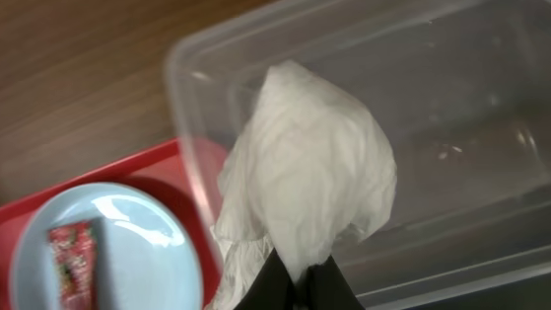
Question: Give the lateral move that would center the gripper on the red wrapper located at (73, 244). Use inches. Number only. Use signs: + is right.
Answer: -8.3

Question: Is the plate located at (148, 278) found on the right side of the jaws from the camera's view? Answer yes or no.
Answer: no

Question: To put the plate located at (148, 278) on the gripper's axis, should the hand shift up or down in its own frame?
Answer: down

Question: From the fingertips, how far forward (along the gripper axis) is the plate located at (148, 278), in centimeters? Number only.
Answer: 13.6

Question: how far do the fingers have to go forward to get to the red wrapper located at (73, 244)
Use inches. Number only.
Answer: 6.0

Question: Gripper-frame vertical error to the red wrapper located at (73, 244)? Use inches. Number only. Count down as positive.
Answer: 5.8

